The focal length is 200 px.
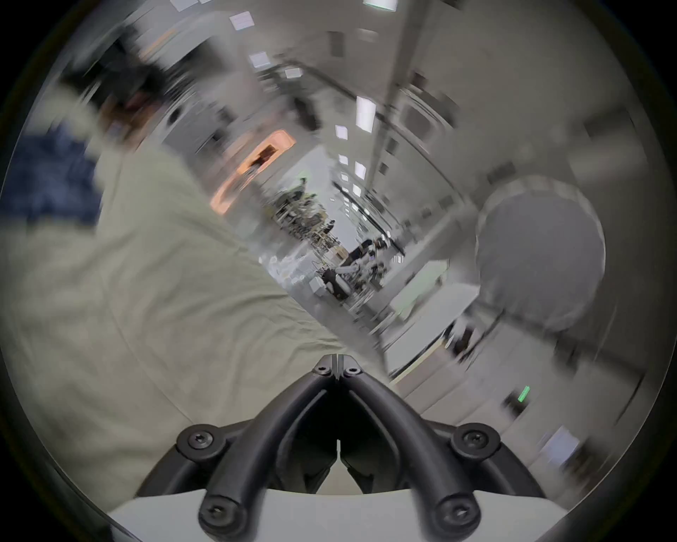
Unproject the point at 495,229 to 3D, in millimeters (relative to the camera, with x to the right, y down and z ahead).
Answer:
(908, -242, 913)

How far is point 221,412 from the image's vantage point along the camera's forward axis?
27.4 cm

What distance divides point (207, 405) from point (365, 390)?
37.4cm

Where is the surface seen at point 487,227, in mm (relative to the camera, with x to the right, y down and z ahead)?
(883, -260, 956)

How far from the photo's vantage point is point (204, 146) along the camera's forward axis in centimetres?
189.4

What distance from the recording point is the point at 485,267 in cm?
99.5

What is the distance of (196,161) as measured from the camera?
1.972 meters

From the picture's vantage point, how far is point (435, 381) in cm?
83.2

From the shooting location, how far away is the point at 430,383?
0.853 m

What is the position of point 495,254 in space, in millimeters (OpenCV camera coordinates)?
(911, -99, 927)

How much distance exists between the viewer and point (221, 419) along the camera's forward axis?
26.2cm

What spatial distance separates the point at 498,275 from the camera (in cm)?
92.0

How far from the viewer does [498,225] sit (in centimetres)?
89.0
